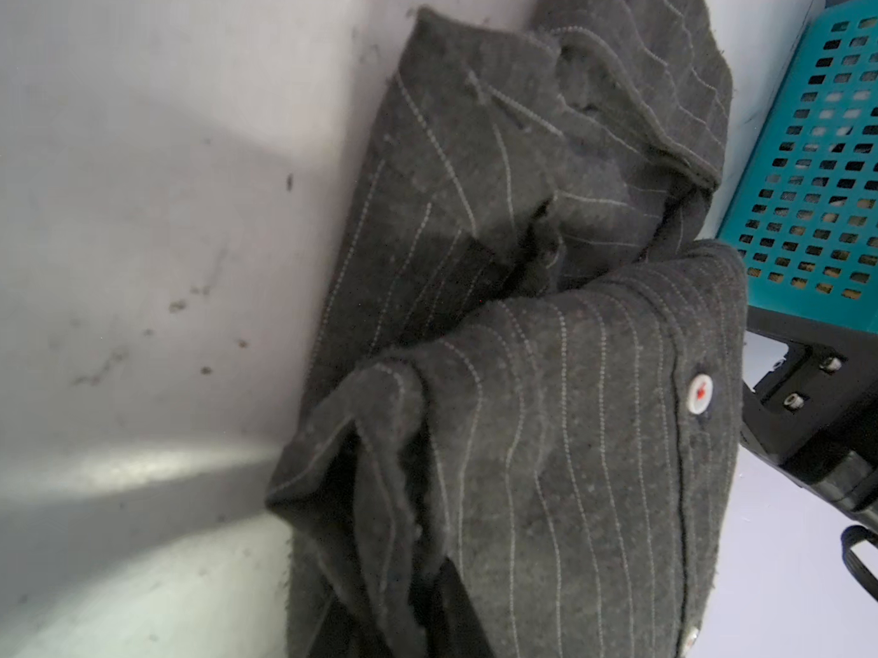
**What distance lies between the teal basket seen at <861, 148> and the tips of the gripper?**
About 39.3 centimeters.

